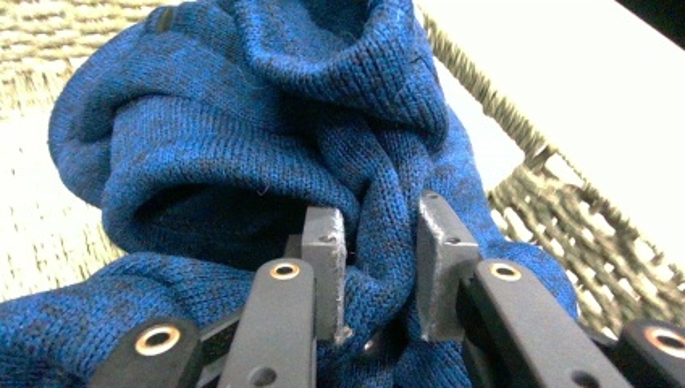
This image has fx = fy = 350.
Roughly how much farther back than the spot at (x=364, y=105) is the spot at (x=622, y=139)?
The gap is 27.8 cm.
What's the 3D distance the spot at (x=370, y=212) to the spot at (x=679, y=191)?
About 40.9 cm.
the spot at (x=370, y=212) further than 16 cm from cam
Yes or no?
no
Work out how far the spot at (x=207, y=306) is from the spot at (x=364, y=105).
Estimated: 6.1 cm.
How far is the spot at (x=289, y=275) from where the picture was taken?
Somewhere near 6.9 cm.
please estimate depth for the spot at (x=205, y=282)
Roughly 8.7 cm from the viewpoint.
